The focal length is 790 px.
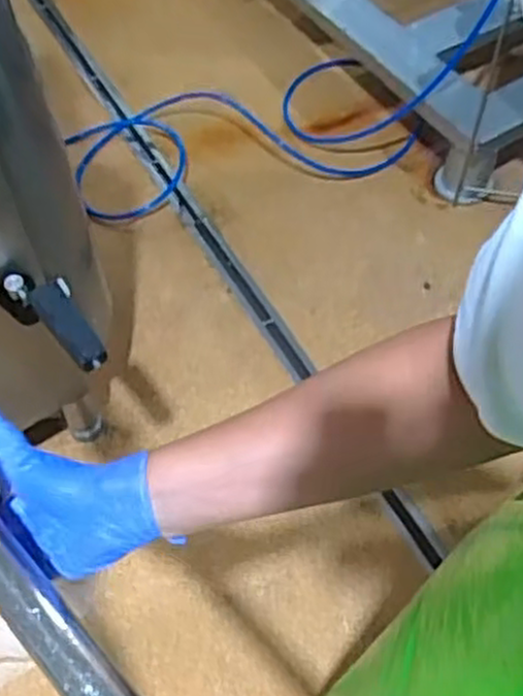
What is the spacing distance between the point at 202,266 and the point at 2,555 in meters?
1.497

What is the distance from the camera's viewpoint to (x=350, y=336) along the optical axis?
1.801 m

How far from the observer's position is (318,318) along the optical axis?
6.028 ft

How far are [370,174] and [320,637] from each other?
122.0cm

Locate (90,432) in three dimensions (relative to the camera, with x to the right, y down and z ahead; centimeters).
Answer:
(-38.0, 18.9, 170.0)

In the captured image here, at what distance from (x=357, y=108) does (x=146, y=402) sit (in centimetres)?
97.8

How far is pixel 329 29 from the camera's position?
2350mm

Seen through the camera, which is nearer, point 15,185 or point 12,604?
point 12,604

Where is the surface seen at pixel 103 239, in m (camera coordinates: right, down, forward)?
(-0.394, -0.261, 1.964)

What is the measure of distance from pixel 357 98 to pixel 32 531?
72.84 inches

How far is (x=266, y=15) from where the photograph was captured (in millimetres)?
2402

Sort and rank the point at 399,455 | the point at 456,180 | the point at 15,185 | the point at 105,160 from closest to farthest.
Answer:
the point at 399,455, the point at 15,185, the point at 456,180, the point at 105,160

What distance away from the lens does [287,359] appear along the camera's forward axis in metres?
1.791

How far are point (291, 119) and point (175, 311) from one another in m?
0.682

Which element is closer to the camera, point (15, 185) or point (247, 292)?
point (15, 185)

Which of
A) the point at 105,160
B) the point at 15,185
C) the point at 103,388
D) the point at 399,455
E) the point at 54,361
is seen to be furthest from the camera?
the point at 105,160

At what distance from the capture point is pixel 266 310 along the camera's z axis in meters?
1.863

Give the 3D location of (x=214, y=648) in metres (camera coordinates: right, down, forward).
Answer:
(-0.090, 0.565, 1.416)

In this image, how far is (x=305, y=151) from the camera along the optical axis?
212.2 cm

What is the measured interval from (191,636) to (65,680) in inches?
40.76

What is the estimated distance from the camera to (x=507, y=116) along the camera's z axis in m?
1.888

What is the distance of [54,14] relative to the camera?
2.493 meters

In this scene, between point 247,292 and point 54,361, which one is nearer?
point 54,361
